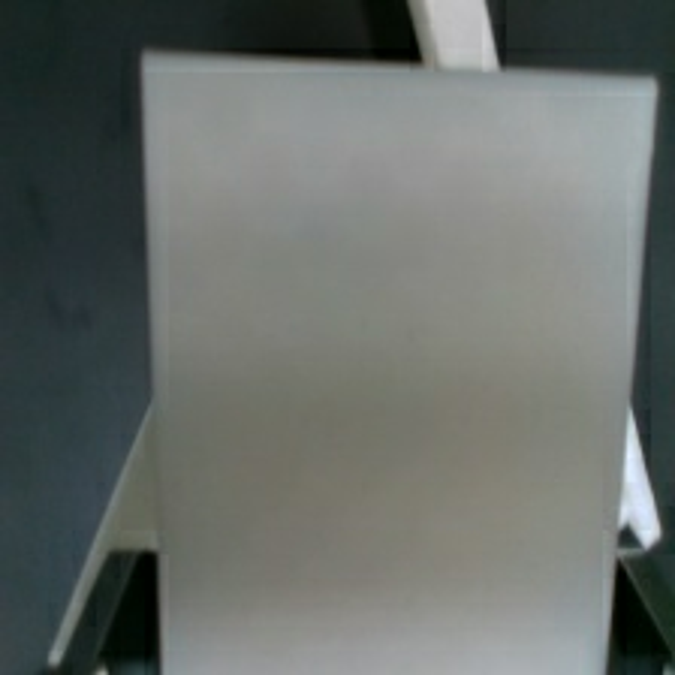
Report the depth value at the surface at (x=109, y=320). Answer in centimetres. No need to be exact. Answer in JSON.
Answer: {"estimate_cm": 22}
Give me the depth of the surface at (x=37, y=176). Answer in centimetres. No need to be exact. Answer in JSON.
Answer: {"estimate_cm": 21}
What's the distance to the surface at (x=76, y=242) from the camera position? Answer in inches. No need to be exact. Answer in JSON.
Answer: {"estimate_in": 9}
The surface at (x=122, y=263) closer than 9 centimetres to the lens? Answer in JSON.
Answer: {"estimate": false}
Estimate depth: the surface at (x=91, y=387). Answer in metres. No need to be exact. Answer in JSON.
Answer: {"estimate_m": 0.23}
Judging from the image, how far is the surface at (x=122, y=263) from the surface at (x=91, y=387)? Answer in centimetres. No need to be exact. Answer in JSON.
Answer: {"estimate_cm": 4}
